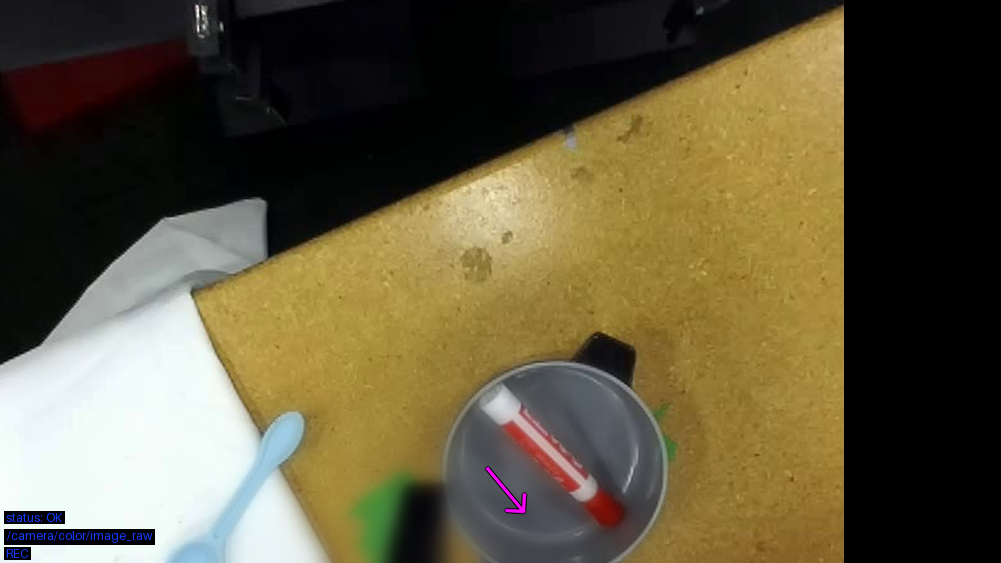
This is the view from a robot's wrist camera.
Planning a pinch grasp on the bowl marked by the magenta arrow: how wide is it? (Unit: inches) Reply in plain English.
5.3 inches, roughly.
